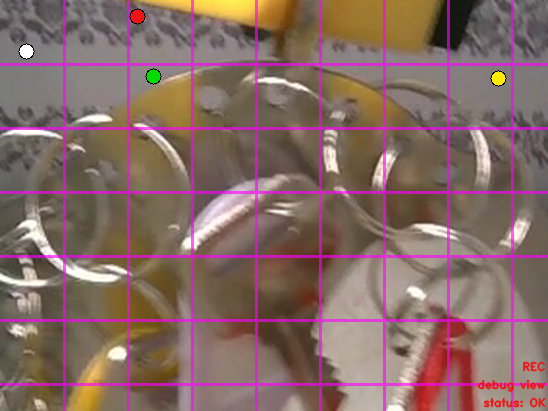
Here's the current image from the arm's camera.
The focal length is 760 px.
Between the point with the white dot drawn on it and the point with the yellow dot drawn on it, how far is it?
47.4 cm or so.
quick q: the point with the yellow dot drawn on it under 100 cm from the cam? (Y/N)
Y.
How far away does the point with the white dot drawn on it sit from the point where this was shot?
Depth: 69.4 cm.
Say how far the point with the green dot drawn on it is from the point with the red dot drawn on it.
Looks like 6.0 cm.
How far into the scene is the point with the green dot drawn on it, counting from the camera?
That's 72.9 cm.
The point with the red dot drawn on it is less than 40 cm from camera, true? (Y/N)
N.
